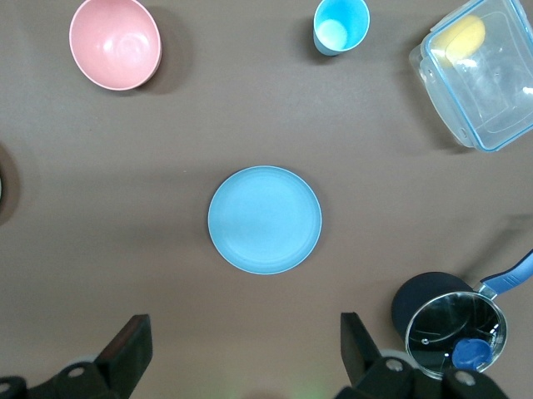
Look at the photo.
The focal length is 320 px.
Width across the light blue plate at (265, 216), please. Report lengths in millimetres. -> It's about 202 mm across.
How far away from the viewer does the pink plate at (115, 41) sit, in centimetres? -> 50.9 cm, roughly.
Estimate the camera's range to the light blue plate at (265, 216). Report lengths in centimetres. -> Its depth is about 58.4 cm.
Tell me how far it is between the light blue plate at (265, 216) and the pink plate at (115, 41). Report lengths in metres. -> My estimate is 0.378 m.
